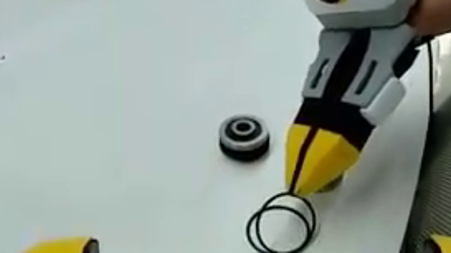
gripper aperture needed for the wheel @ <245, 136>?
41 millimetres
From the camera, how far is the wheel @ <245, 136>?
286 millimetres
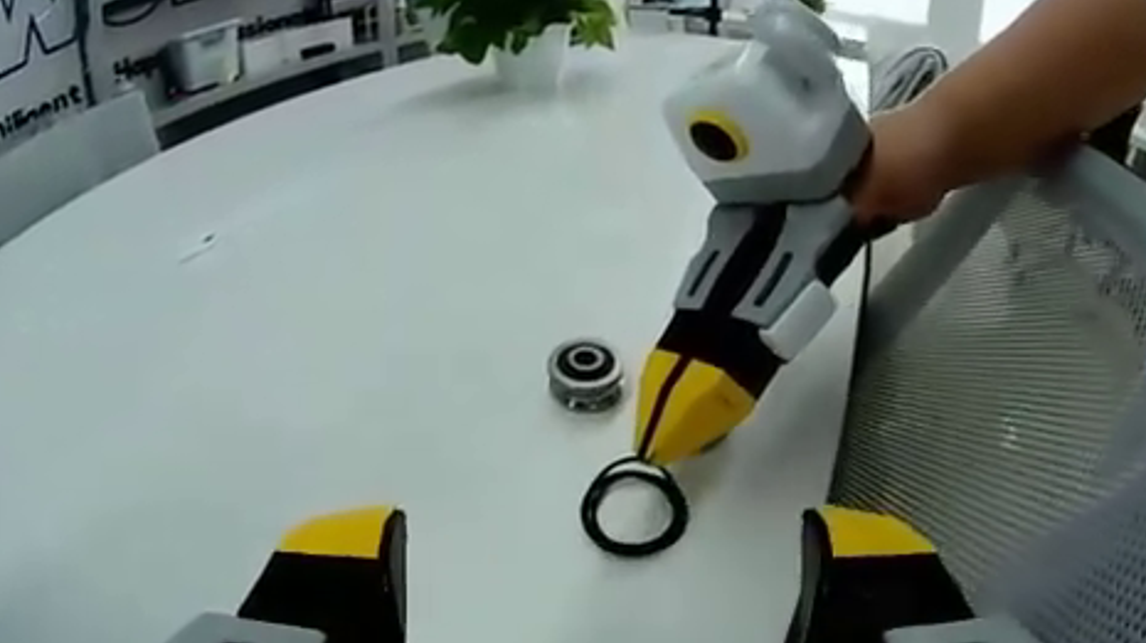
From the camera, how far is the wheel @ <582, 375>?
277 millimetres
